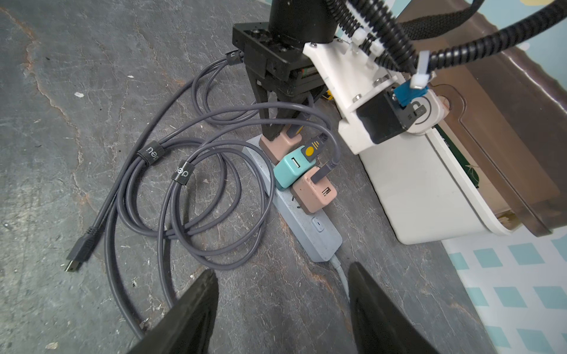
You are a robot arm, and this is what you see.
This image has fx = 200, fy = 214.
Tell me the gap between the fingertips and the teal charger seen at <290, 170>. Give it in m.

It's 0.135 m.

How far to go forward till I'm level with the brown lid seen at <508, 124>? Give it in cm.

Looks like 15.3 cm.

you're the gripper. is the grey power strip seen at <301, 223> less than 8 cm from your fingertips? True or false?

false

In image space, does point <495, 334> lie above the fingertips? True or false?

False.

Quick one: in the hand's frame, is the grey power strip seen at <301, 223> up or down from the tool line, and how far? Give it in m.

It's 0.075 m down.

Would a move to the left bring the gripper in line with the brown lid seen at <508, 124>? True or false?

false

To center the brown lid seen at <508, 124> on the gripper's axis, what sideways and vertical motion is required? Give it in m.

Shift 0.247 m right and 0.035 m up.

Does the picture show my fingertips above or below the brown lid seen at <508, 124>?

The fingertips appear below the brown lid seen at <508, 124> in the picture.

